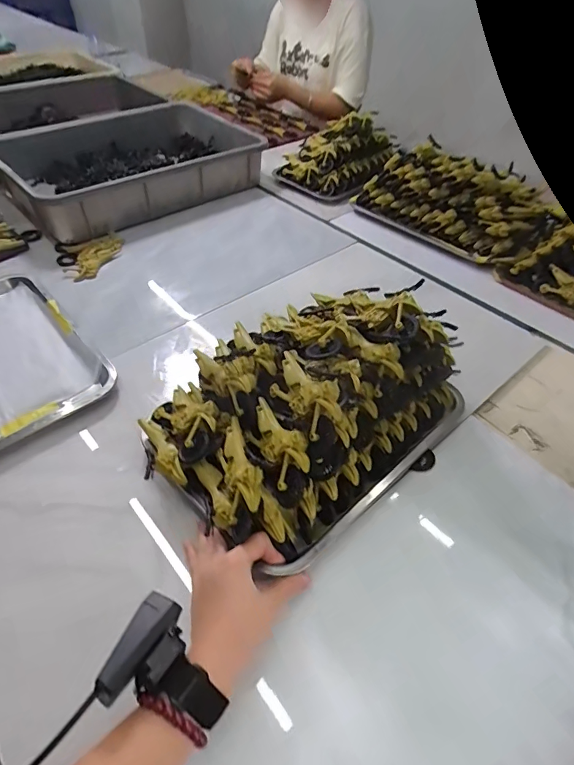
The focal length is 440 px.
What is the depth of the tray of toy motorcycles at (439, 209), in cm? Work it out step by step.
Endpoints: (384, 164), (538, 232)
Real size ≈ 34.2 cm
Size in pixels = √((538 − 384)² + (232 − 164)²) = 168 px
Depth = focal length × real size / size in pixels = 440 × 34.2 / 168 = 89.6 cm
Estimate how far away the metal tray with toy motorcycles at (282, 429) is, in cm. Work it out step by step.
Endpoints: (194, 508), (443, 310)
Real size ≈ 35.1 cm
Size in pixels = √((443 − 194)² + (508 − 310)²) = 318 px
Depth = focal length × real size / size in pixels = 440 × 35.1 / 318 = 48.6 cm
